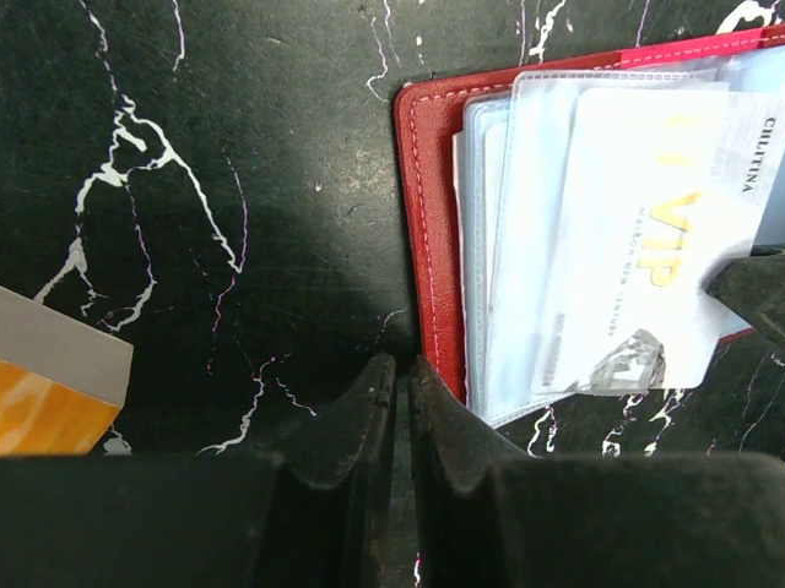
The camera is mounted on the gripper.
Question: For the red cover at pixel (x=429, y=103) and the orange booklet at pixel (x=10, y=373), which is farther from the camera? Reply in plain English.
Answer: In terms of distance to the camera, between the red cover at pixel (x=429, y=103) and the orange booklet at pixel (x=10, y=373) the larger belongs to the red cover.

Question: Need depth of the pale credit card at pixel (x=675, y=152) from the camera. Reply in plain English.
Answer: The distance between the lens and the pale credit card at pixel (x=675, y=152) is 12.5 centimeters.

